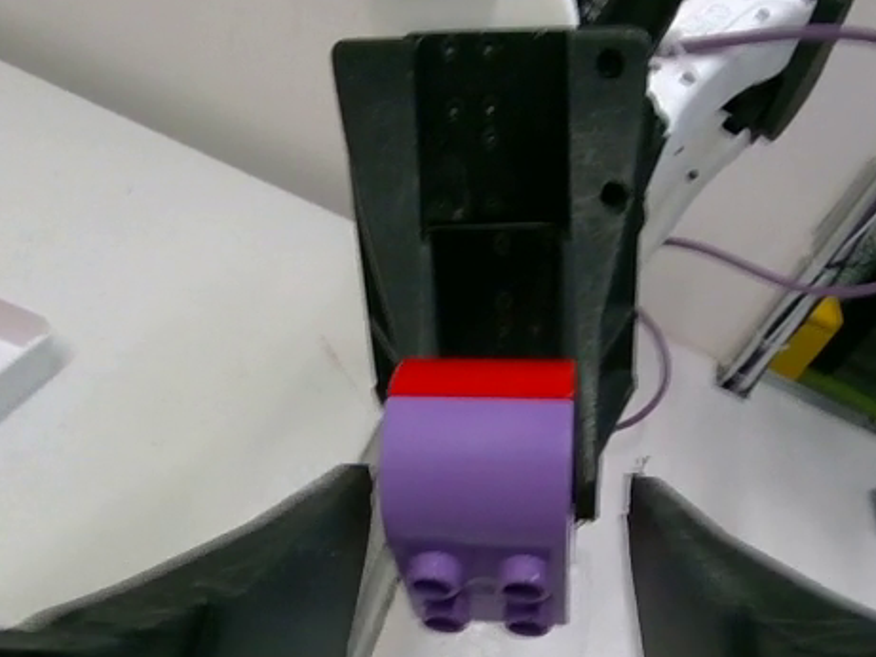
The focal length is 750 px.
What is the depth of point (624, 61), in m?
0.190
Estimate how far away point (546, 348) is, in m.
0.216
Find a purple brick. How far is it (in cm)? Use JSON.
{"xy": [479, 511], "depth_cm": 12.2}
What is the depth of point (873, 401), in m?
3.199
